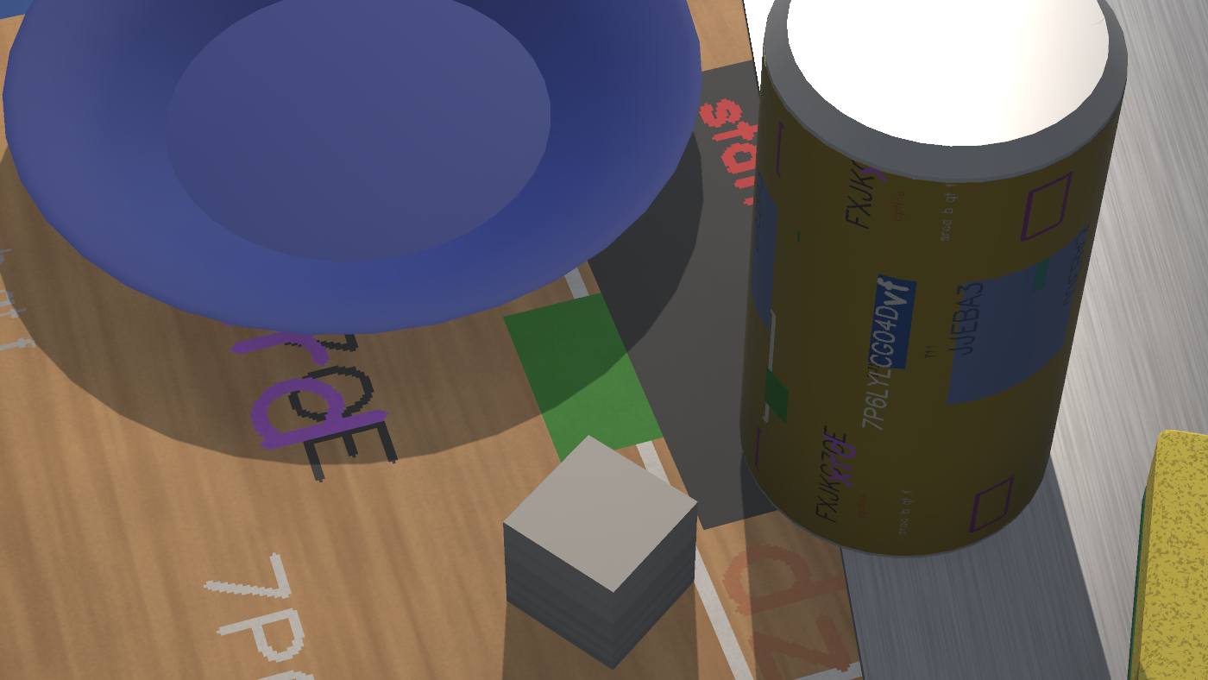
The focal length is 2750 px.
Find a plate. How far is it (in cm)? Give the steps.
Position in the image: (347, 147)
Edges: (16, 167), (676, 167)
Size in pixels = 676 - 16 = 660 px
Physical size ~ 14.8 cm
Distance from the camera = focal length * physical size / size in pixels = 2750 * 14.8 / 660 = 61.7 cm
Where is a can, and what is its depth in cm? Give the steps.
Position in the image: (921, 258)
Edges: (749, 263), (1084, 284)
Size in pixels = sqrt((1084 - 749)**2 + (284 - 263)**2) = 336 px
Physical size ~ 6.4 cm
Distance from the camera = focal length * physical size / size in pixels = 2750 * 6.4 / 336 = 52.4 cm
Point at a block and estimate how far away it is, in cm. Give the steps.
Position in the image: (600, 551)
Edges: (549, 627), (649, 472)
Size in pixels = sqrt((649 - 549)**2 + (627 - 472)**2) = 184 px
Physical size ~ 3.8 cm
Distance from the camera = focal length * physical size / size in pixels = 2750 * 3.8 / 184 = 56.8 cm
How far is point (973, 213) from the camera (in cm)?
48.5
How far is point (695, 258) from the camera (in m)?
0.627
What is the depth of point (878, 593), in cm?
56.5
